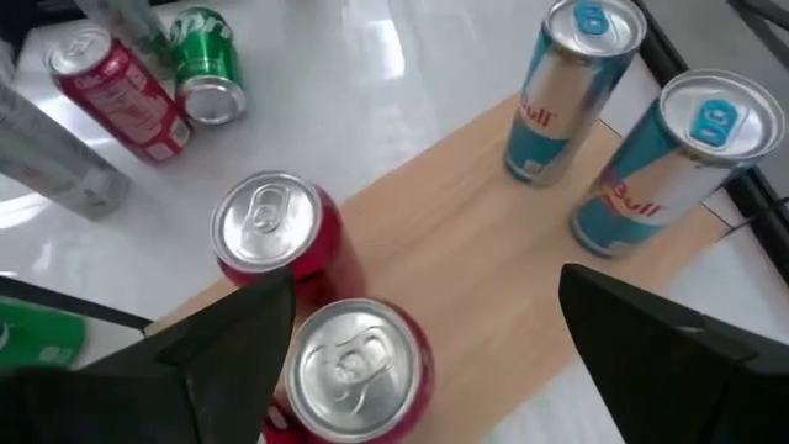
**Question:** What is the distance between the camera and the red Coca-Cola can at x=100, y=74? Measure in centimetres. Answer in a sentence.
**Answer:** In this image, the depth of the red Coca-Cola can at x=100, y=74 is roughly 31.2 centimetres.

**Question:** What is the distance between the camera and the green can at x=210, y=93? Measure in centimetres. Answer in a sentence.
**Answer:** In this image, the depth of the green can at x=210, y=93 is roughly 39.1 centimetres.

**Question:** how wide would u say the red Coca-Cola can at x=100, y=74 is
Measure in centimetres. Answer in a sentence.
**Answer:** The breadth of the red Coca-Cola can at x=100, y=74 is about 6.2 centimetres.

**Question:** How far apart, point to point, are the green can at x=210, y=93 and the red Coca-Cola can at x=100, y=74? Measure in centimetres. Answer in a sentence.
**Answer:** A straight line from the green can at x=210, y=93 to the red Coca-Cola can at x=100, y=74 would be 9.4 centimetres long.

